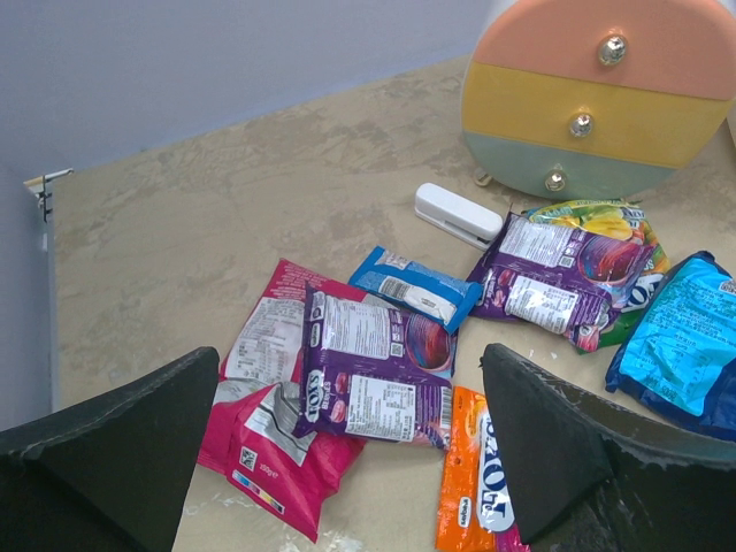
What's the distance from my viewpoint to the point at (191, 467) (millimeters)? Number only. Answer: 124
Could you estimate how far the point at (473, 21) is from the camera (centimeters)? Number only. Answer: 67.1
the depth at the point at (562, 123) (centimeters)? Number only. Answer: 42.7
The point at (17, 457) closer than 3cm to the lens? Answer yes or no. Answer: no
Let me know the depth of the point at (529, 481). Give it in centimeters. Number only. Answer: 10.6
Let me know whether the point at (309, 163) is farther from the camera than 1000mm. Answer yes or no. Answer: no
